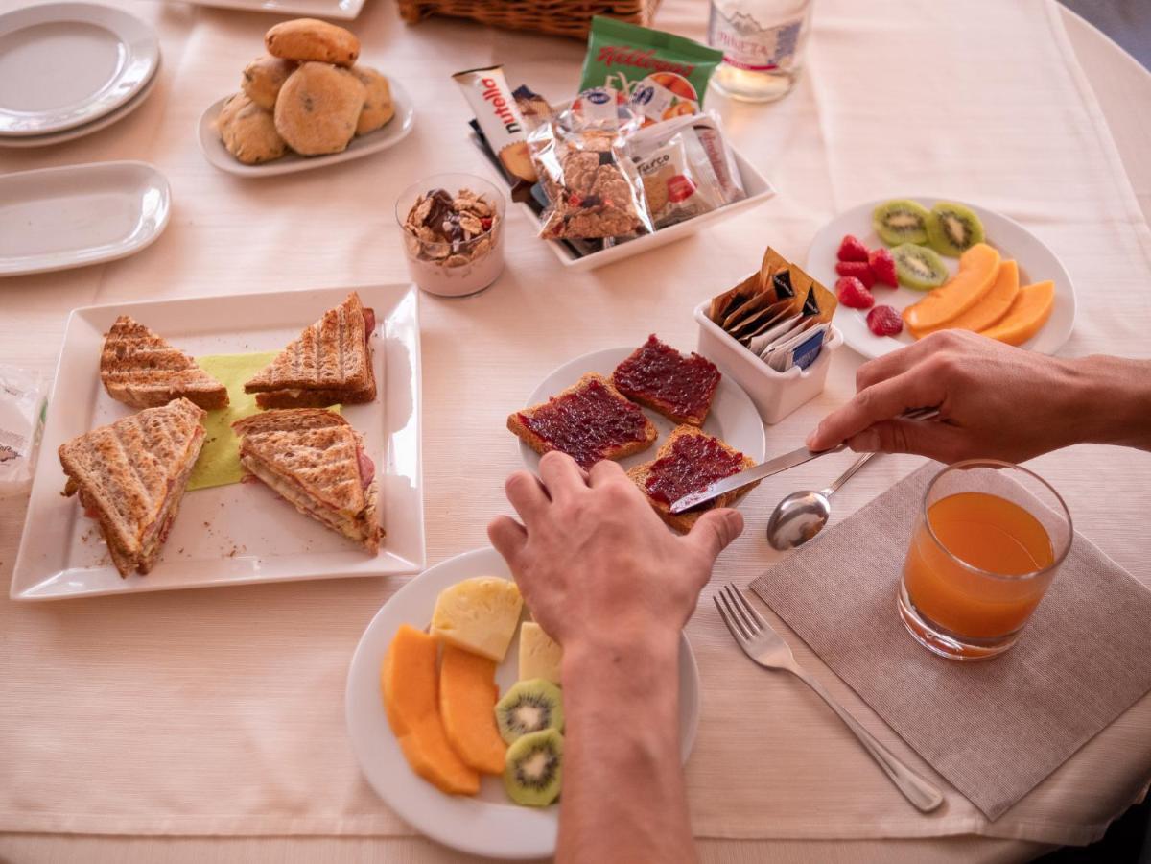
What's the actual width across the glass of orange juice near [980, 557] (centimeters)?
8.1 cm or so.
